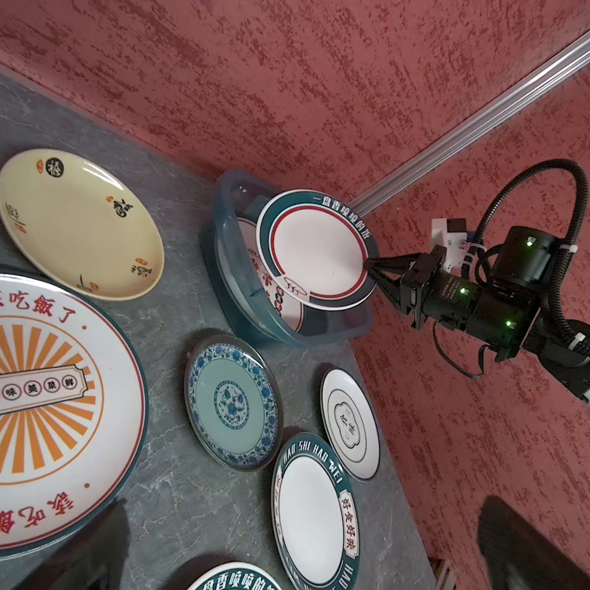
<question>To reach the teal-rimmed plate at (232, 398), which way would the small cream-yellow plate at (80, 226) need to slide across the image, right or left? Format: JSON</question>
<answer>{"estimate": "right"}</answer>
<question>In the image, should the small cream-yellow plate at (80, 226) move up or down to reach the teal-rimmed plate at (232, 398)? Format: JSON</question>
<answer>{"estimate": "down"}</answer>
